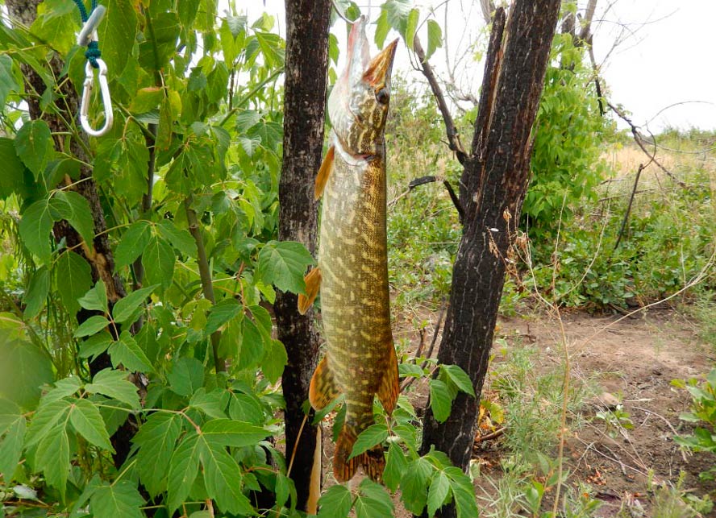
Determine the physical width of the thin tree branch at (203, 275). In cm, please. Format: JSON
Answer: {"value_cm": 1.4}
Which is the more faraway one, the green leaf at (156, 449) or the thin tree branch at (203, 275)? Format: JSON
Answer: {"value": "thin tree branch"}
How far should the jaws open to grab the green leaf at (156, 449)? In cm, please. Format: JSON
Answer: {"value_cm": 4.7}
